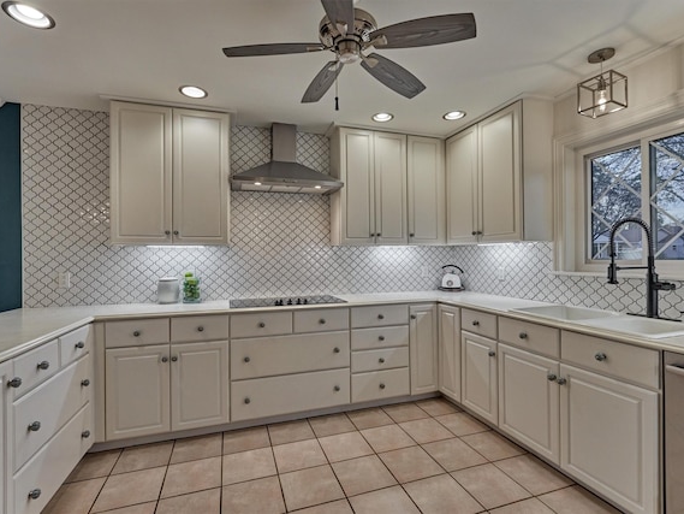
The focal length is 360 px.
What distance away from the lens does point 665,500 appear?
5.03 ft

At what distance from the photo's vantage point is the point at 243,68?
2.18 m

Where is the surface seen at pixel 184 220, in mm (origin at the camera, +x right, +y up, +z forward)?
(-1213, 278, 2737)

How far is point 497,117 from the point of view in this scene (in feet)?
9.42

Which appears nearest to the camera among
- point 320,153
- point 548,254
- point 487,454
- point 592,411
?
point 592,411

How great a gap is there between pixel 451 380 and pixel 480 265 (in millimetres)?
1203

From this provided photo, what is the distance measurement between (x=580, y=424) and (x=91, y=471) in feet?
9.26

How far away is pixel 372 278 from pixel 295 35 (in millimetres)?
2277

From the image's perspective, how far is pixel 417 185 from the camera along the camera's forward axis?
343 centimetres

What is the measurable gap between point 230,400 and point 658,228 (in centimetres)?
307

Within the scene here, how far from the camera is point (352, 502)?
1.88 meters

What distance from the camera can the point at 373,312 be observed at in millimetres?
2968

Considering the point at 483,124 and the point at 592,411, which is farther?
the point at 483,124

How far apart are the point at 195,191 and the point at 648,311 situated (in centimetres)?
303

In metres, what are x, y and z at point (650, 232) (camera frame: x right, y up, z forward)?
(1.82, 0.14, 2.11)

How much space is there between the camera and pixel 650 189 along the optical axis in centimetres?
227

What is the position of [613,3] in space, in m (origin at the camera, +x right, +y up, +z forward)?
(1.26, 1.18, 1.66)

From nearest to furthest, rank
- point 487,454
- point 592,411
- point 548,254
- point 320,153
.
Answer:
point 592,411 → point 487,454 → point 548,254 → point 320,153

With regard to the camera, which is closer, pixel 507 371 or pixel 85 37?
pixel 85 37

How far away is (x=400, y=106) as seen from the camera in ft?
9.20

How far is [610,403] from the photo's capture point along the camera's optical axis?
1.75m

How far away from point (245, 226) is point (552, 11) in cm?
255

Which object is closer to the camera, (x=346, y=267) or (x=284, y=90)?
(x=284, y=90)
